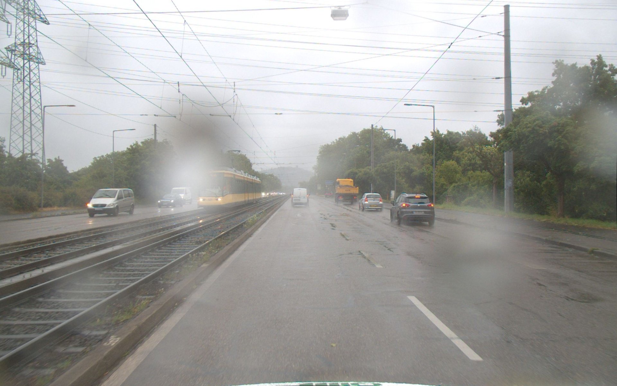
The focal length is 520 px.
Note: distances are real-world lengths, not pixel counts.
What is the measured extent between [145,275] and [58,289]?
1864 millimetres

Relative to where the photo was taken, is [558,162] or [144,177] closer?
[558,162]

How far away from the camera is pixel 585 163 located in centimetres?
2117

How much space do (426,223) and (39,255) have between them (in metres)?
15.9

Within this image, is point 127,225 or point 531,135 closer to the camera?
point 531,135

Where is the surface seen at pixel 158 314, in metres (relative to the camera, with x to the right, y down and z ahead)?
(-1.81, 1.39, 6.06)

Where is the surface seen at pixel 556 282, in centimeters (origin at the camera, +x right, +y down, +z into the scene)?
(413, 150, 884)

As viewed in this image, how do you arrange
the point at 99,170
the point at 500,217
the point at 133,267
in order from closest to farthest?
1. the point at 133,267
2. the point at 500,217
3. the point at 99,170

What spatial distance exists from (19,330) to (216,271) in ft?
12.6

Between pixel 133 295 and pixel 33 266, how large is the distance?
14.7 ft

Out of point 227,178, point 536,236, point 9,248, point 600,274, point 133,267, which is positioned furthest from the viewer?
point 227,178

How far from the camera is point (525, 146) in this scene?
24.3 metres

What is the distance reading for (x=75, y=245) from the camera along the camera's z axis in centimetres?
1643

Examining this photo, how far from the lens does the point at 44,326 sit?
21.7ft

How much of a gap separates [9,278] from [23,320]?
367cm

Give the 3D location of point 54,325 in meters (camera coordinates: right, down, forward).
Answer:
(-3.30, 1.64, 6.61)

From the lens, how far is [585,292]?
800cm

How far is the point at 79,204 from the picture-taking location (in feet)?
166

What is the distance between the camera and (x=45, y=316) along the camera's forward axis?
7.18 meters

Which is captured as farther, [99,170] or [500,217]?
[99,170]

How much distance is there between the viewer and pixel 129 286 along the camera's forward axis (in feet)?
30.2

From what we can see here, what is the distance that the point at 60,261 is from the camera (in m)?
12.2

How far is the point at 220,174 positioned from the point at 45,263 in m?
29.2
